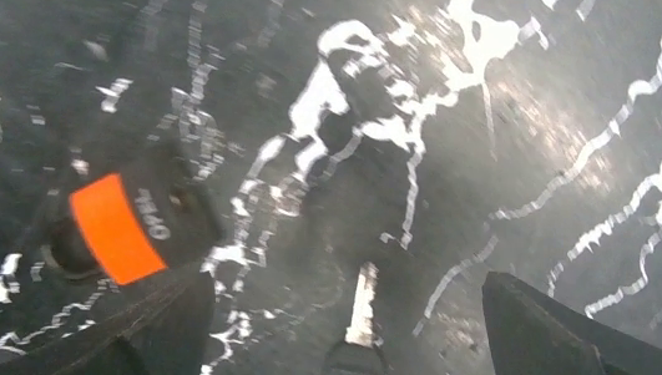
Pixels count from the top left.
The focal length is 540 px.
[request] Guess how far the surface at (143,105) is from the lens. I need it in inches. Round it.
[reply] 9in
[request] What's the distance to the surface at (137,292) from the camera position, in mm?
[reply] 239mm
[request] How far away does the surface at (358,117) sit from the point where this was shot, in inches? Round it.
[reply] 9in
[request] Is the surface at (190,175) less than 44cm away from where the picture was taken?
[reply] Yes
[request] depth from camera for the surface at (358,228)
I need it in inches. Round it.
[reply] 9in
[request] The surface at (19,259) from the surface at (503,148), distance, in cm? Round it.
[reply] 21cm
